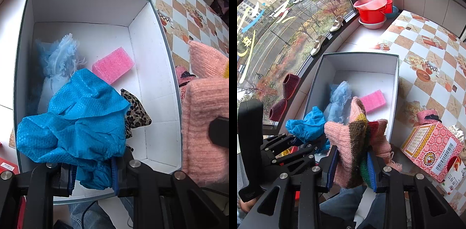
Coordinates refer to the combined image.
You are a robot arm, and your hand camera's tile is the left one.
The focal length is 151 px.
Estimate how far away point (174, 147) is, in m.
0.187
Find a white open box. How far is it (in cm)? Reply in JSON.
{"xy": [155, 67], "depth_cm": 22.8}
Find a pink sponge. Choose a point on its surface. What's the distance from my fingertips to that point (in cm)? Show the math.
Where the fingertips would meet: pixel (92, 136), depth: about 13.1 cm
Pink sponge: pixel (112, 65), depth: about 24.9 cm
Forward = object depth - fingertip depth = 24.9 - 13.1 = 11.8 cm
Right of the fingertips: about 3.5 cm
Down from the fingertips: about -9.0 cm
Distance = sqrt(forward^2 + right^2 + down^2) = sqrt(11.8^2 + 3.5^2 + (-9.0)^2) = 15.2 cm
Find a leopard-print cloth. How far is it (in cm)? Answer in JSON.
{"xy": [136, 111], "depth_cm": 20.3}
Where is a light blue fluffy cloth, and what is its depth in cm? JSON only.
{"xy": [60, 57], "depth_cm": 20.5}
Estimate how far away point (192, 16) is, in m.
0.394
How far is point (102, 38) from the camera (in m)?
0.278
